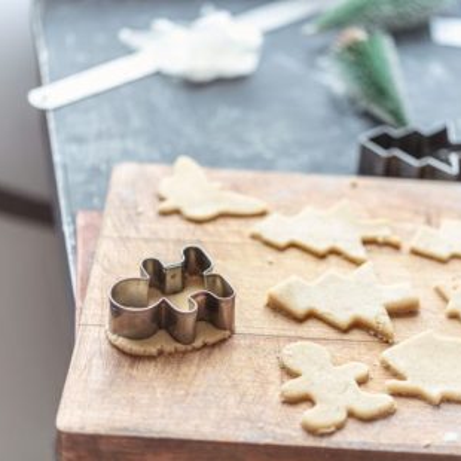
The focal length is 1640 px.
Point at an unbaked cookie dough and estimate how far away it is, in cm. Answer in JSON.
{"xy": [345, 301], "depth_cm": 90.3}
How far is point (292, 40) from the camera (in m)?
1.250
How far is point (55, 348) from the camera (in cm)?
134.3
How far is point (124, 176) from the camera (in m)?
0.998
